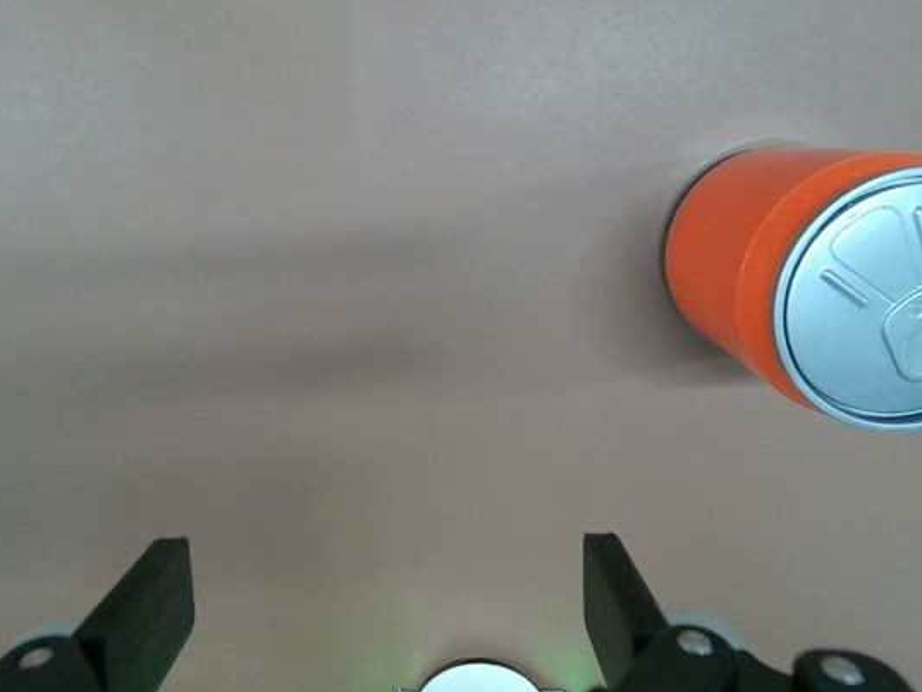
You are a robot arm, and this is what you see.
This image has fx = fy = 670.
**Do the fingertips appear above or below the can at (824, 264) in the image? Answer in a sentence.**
The fingertips appear below the can at (824, 264) in the image.

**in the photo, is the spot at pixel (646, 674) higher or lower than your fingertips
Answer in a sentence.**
The spot at pixel (646, 674) is lower in the photo.

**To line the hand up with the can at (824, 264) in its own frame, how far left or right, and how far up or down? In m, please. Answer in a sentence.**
Aligning the claw with the can at (824, 264) in the tool frame takes 0.25 metres right and 0.06 metres up.

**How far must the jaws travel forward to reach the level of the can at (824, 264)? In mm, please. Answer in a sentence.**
The approach-axis offset between the TCP and the can at (824, 264) is 239 millimetres.

